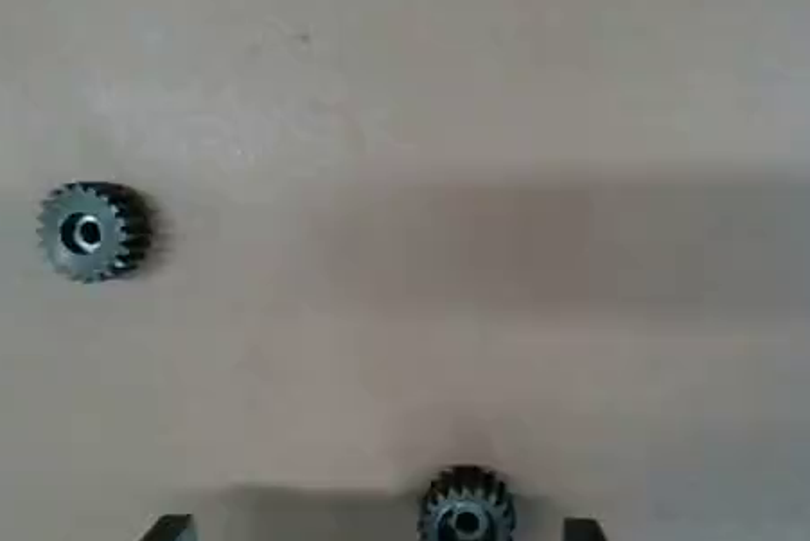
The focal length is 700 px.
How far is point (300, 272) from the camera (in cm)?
15.6
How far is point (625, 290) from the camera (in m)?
0.15
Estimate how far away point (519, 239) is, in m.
0.15
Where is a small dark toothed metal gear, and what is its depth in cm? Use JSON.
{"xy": [466, 523], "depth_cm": 15.6}
